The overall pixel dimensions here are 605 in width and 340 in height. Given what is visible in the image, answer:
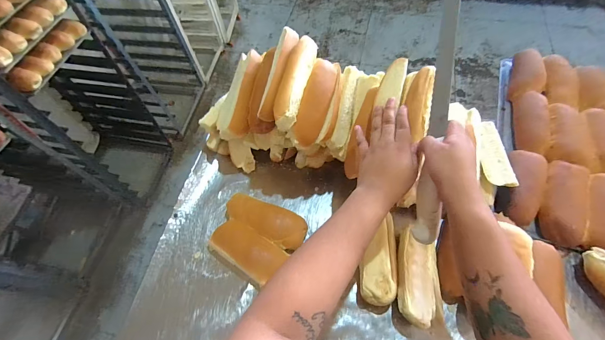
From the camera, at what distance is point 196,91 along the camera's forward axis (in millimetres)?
1870

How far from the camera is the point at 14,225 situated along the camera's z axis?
4.759 ft

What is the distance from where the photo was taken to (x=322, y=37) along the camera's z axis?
2.117m

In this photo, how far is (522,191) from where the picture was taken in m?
0.515

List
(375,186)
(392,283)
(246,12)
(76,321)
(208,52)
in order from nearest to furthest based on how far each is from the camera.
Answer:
(375,186)
(392,283)
(76,321)
(208,52)
(246,12)

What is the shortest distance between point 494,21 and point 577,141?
1.951m

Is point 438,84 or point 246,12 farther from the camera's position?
point 246,12

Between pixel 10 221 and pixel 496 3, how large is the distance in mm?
3133

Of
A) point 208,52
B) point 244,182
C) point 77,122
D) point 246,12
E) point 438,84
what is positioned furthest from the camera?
point 246,12

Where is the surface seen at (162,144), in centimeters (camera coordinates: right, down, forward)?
(-75.5, -13.6, 161.1)

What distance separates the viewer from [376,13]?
220.1 centimetres

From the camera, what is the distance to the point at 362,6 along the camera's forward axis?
226.7 cm

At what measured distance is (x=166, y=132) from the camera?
5.318 feet

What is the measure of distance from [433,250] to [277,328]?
12.74 inches

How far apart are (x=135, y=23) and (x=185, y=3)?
0.724 m

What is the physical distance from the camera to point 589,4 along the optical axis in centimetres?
191.4

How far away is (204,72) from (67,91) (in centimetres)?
71.4

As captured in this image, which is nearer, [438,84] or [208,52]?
[438,84]

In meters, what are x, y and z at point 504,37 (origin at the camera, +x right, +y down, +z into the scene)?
(1.398, -0.914, 2.050)

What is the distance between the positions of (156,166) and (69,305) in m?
0.727

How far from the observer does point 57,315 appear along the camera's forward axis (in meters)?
1.239

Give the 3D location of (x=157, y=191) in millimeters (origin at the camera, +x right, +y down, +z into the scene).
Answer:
(-764, 114, 1574)

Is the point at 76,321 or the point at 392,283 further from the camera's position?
the point at 76,321
